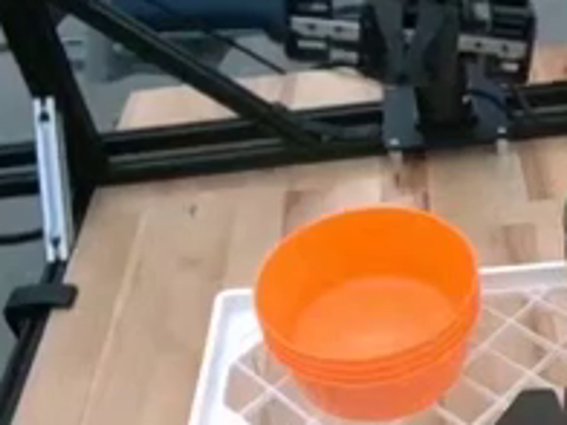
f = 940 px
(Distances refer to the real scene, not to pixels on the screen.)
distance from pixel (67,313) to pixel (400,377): 0.454 metres
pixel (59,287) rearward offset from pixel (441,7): 0.199 metres
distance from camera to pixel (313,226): 0.535 metres
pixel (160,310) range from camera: 0.831 metres
